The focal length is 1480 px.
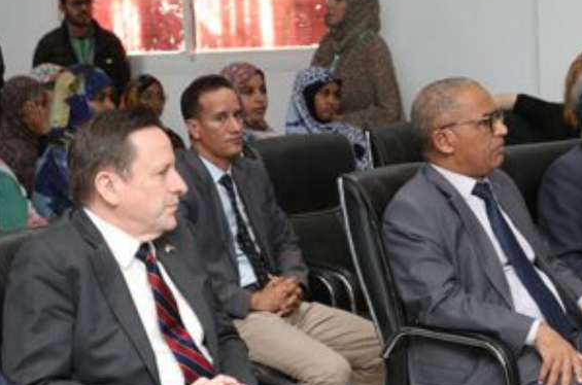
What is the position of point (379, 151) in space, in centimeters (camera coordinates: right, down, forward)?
(26, -12, 433)

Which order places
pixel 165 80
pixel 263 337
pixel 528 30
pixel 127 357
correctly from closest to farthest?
pixel 127 357 → pixel 263 337 → pixel 528 30 → pixel 165 80

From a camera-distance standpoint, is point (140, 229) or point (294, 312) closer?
point (140, 229)

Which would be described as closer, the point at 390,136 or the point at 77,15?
the point at 390,136

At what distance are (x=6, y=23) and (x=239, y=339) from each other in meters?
7.01

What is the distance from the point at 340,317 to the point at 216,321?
3.81ft

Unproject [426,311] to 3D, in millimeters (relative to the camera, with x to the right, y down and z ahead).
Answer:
(307, 269, 3334)

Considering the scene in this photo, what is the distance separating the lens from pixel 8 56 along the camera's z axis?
9.61 metres

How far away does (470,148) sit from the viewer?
3.53 m

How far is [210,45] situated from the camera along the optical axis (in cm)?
904

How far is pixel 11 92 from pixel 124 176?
2833mm

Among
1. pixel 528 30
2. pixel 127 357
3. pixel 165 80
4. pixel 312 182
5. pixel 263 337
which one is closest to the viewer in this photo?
pixel 127 357

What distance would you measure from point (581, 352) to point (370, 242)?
0.58 metres

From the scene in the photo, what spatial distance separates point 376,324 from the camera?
3.43 meters

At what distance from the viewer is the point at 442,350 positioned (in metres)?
3.32

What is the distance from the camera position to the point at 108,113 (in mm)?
2921

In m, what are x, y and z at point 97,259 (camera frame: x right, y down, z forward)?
(-0.36, 0.13, 2.76)

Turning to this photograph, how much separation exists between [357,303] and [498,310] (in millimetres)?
1258

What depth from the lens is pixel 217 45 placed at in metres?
9.03

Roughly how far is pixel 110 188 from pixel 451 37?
17.6 feet

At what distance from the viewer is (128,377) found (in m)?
2.70

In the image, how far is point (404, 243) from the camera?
3404mm

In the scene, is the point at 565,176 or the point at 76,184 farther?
the point at 565,176
